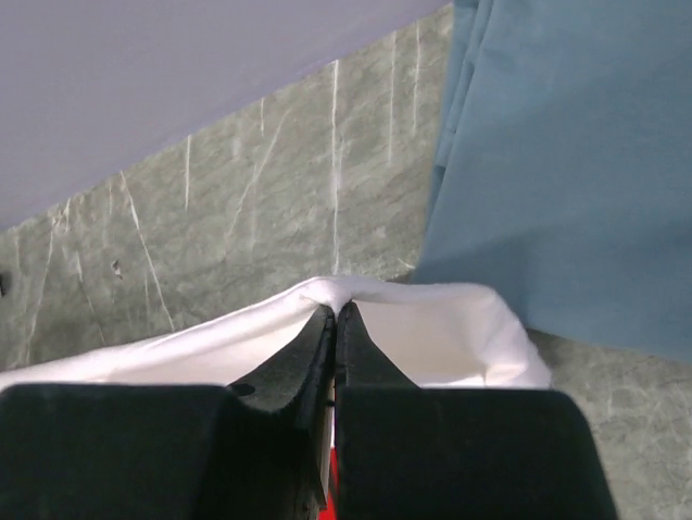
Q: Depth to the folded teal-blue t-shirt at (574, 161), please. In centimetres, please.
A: about 22.3 cm
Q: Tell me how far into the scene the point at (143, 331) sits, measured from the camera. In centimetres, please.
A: about 40.8 cm
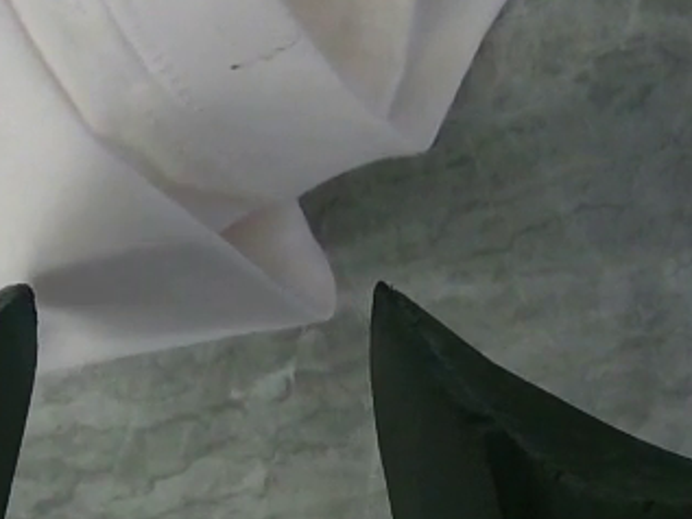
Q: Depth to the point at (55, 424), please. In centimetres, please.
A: about 20.9 cm
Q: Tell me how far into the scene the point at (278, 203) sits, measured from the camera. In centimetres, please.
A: about 16.8 cm
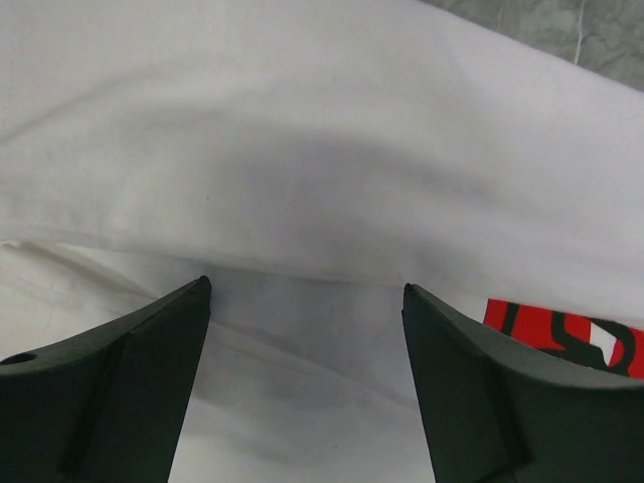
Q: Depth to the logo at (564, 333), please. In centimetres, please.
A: about 18.8 cm
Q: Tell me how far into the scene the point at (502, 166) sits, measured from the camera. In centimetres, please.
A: about 16.8 cm
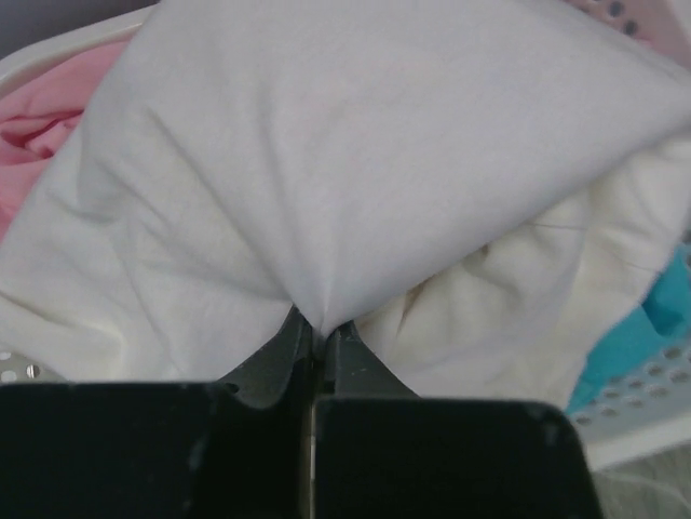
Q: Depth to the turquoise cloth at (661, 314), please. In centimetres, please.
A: about 19.5 cm
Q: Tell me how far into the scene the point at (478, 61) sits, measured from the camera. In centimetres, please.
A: about 12.3 cm
